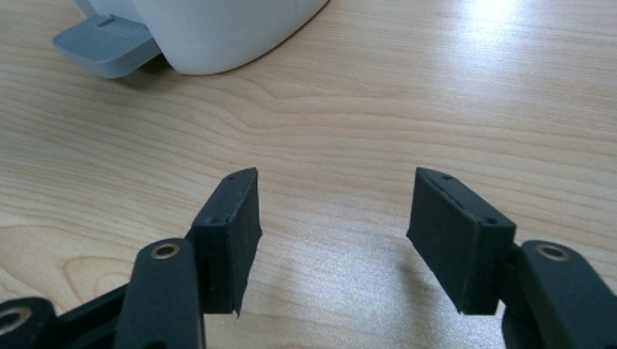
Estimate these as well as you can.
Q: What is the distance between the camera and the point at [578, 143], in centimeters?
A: 13.9
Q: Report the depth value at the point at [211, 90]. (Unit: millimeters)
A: 193
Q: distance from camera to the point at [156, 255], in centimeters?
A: 6.4
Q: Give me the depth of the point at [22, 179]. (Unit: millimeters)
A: 168
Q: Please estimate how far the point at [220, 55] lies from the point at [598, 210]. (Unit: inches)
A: 7.7
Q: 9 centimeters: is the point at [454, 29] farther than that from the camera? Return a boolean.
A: True
